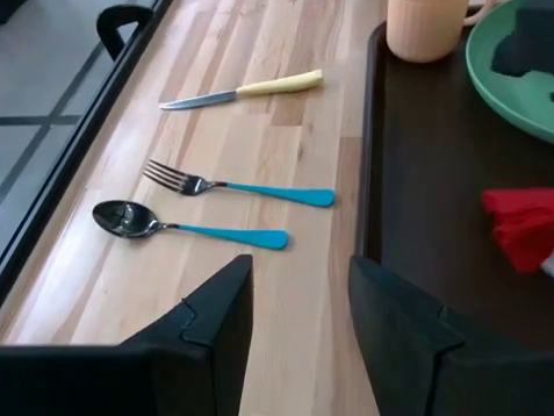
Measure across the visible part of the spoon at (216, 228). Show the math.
Real span ≈ 19.4 cm
Opposite edges: (94, 216), (287, 235)
Apparent span = sqrt((287 - 94)^2 + (235 - 216)^2) = 194 px
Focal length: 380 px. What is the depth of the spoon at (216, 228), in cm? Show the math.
Depth = focal length * real span / apparent span = 380 * 19.4 / 194 = 38.0 cm
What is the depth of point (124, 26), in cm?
62.0
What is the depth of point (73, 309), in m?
0.348
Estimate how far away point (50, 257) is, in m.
0.388
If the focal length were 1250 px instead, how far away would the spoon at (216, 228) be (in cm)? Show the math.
Depth = focal length * real span / apparent span = 1250 * 19.4 / 194 = 125.0 cm
